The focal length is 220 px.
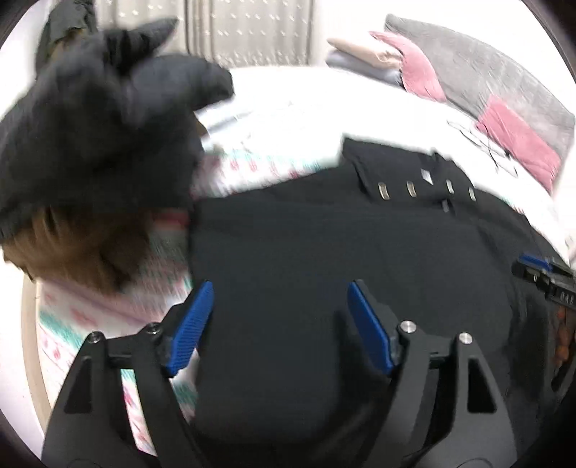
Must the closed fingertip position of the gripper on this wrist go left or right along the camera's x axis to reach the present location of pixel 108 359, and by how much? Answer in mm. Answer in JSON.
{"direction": "left", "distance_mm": 69}

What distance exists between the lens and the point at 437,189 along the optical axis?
10.06 inches

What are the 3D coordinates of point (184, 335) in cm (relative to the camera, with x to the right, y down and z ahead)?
(-4.0, 4.3, 7.9)

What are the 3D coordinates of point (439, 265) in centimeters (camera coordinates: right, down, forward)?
(16.6, 3.4, 18.8)

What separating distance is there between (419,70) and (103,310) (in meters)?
1.727

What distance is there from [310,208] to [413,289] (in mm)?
121

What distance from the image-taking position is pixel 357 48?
1.026 metres

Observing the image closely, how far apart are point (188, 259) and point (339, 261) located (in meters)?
0.130

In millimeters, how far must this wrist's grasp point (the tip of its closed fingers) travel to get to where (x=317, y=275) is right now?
45

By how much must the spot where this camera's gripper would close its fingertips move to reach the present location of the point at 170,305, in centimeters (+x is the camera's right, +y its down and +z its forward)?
(-8.8, 2.4, 2.5)

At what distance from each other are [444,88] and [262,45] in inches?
64.43

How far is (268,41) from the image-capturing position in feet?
5.082

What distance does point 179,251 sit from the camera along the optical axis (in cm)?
19.1

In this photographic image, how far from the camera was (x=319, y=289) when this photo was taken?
158mm

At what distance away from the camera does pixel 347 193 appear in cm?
23.9

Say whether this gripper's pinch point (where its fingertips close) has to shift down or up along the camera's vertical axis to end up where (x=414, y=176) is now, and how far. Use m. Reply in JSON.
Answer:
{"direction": "up", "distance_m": 0.113}

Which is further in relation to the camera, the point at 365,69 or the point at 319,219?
the point at 365,69

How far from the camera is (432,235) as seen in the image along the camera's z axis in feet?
0.688

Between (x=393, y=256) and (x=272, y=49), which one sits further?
(x=272, y=49)

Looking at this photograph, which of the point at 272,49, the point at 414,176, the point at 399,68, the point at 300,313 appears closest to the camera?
the point at 300,313

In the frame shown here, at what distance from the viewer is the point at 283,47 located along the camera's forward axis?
1.666 m

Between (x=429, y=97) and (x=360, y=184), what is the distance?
143.2cm

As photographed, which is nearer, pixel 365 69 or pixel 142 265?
pixel 142 265

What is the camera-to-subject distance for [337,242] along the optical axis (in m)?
0.186

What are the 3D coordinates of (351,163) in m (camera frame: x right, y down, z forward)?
(0.091, -0.089, 0.265)

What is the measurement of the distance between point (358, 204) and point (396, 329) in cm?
17.1

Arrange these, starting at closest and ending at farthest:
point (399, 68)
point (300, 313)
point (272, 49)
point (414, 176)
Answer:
1. point (300, 313)
2. point (414, 176)
3. point (399, 68)
4. point (272, 49)
